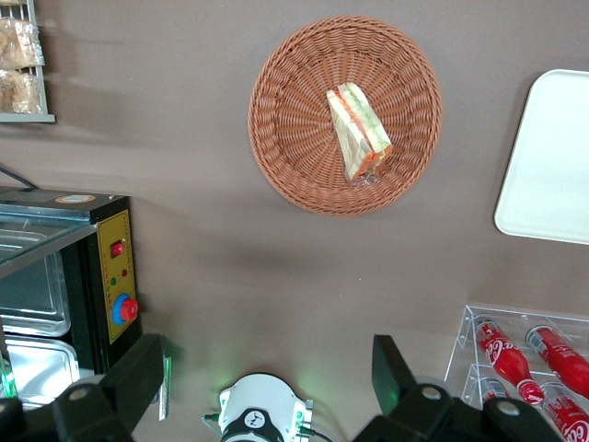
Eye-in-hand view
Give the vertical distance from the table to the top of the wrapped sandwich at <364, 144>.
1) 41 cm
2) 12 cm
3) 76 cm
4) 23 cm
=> 2)
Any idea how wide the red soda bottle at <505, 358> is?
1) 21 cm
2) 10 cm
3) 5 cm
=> 3)
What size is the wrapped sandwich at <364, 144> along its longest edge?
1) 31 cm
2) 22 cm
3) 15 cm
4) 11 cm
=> 3)
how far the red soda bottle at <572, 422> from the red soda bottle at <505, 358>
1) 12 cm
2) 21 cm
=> 1)
